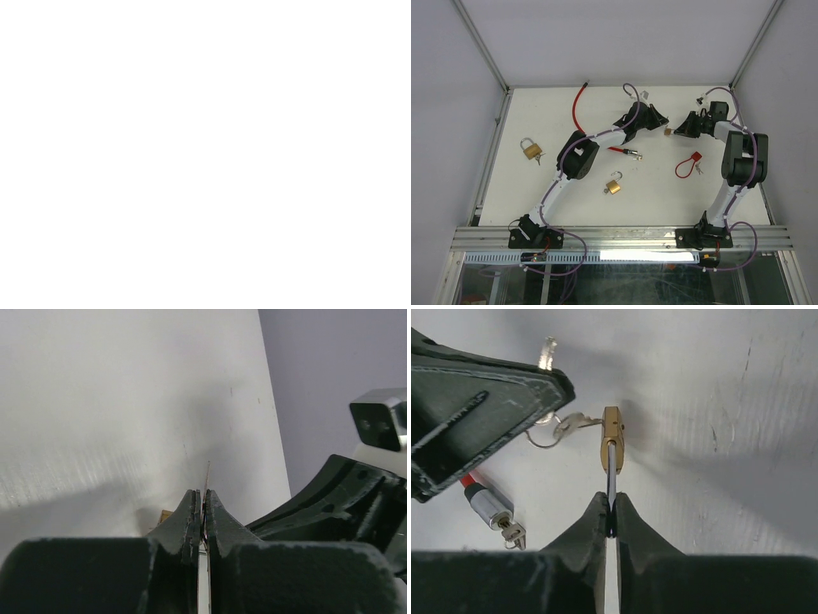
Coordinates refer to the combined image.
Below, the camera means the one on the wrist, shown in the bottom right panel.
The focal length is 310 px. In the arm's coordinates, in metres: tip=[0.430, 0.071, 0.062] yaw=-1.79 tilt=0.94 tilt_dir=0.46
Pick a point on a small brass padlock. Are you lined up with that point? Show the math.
Small brass padlock: at (612, 438)
Going straight down, the gripper lands at: (660, 481)
Offset right in the picture ≈ -0.009 m
Offset up in the picture ≈ 0.028 m
Picture right, in the arm's axes = (cos(yaw), sin(yaw)) = (cos(-1.79), sin(-1.79)) = (-0.217, -0.976)
Picture up, in the arm's axes = (-sin(yaw), cos(yaw)) = (0.976, -0.217)
Move = offset right × picture right + offset up × picture up = -0.009 × (-0.217, -0.976) + 0.028 × (0.976, -0.217) = (0.029, 0.003) m
Goal = tip + move = (0.430, 0.071) + (0.029, 0.003) = (0.459, 0.074) m
Length of the move = √(0.029² + 0.003²) = 0.029 m
Lined up (within 0.02 m)? 0.029 ≥ 0.02, so no
